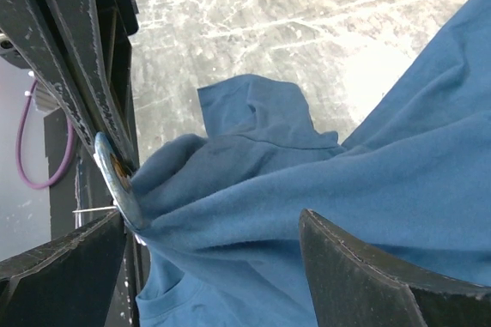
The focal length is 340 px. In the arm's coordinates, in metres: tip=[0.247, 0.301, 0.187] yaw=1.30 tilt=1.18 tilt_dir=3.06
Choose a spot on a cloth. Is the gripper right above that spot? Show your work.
Cloth: at (228, 317)
Spot straight below the gripper: (302, 242)
Gap right in the image ≈ -0.072 m
Gap up in the image ≈ -0.066 m
Image right, in the arm's axes = (cos(yaw), sin(yaw)) = (cos(1.30), sin(1.30)) = (0.267, 0.964)
Image up, in the arm's axes = (-sin(yaw), cos(yaw)) = (-0.964, 0.267)
Move = gap right · image right + gap up · image up = -0.072 · (0.267, 0.964) + (-0.066) · (-0.964, 0.267) = (0.044, -0.087) m
New position = tip + move = (0.247, 0.301) + (0.044, -0.087) = (0.291, 0.214) m
Length of the move = √(0.044² + (-0.087)²) = 0.097 m
Lined up (within 0.02 m)? 0.097 ≥ 0.02, so no
